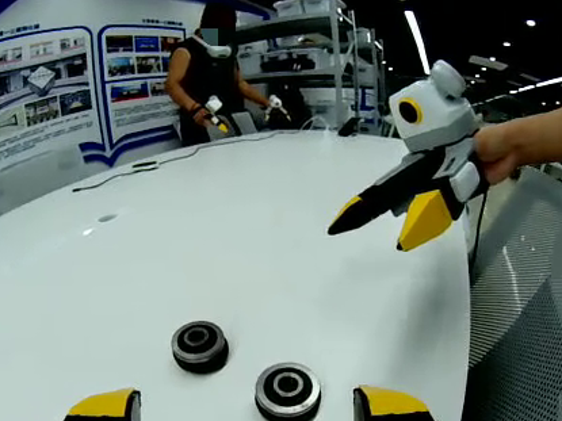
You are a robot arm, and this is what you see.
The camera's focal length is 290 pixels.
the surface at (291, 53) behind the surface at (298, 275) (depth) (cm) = 210.0
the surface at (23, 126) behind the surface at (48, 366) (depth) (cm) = 119.3
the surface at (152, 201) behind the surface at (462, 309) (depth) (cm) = 33.4
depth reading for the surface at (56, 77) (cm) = 148.6
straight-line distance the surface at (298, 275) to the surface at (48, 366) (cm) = 27.6
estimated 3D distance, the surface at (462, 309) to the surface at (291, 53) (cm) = 267.3
